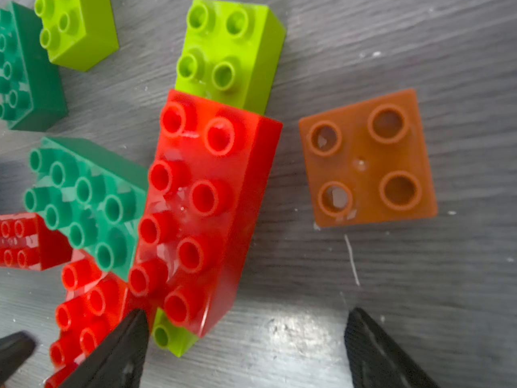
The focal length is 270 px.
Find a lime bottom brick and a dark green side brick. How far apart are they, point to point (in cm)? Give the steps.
Lime bottom brick: at (235, 33), depth ≈ 9.5 cm
Dark green side brick: at (25, 81), depth ≈ 16.0 cm
Gap across the image ≈ 12.8 cm
Depth gap = 16.0 - 9.5 = 6.5 cm
Distance = √(gap across the image² + depth gap²) = √(12.8² + 6.5²) = 14.4 cm
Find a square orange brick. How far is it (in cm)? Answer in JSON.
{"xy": [369, 174], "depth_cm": 7.6}
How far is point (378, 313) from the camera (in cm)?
9.4
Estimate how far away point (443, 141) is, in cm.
8.4
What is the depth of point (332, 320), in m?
0.101
